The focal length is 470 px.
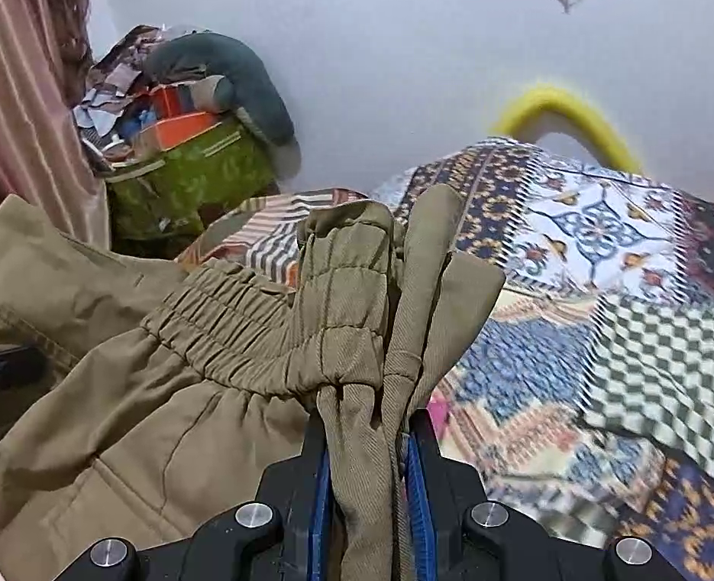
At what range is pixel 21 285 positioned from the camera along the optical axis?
21.0cm

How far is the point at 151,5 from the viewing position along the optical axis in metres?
1.529

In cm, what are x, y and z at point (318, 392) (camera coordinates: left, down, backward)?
(0.9, 2.3, -10.6)

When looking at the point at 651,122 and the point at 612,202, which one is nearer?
the point at 612,202

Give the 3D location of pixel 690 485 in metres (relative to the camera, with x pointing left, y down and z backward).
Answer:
(-0.231, 0.132, -0.245)

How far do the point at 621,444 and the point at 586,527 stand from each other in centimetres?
6.1

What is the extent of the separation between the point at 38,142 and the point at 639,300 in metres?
1.772

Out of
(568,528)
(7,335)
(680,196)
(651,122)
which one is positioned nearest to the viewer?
(7,335)

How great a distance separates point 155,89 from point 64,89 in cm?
43.2

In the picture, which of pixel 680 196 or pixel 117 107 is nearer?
pixel 680 196

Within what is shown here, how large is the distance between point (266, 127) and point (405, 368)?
1583 mm

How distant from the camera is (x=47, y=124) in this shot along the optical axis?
53.63 inches

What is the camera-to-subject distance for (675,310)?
38.7cm

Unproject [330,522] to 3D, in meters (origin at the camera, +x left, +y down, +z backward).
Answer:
(0.006, 0.046, -0.087)

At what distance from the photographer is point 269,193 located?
1.740 metres

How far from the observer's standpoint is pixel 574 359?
0.338 m

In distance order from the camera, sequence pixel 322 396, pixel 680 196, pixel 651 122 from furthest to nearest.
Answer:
pixel 651 122, pixel 680 196, pixel 322 396

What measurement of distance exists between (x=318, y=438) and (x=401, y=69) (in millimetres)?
1427

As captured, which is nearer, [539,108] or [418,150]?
[539,108]

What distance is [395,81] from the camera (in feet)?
4.466

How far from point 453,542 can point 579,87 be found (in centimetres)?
135.8

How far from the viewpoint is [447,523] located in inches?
2.93

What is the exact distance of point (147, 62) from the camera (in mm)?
1487
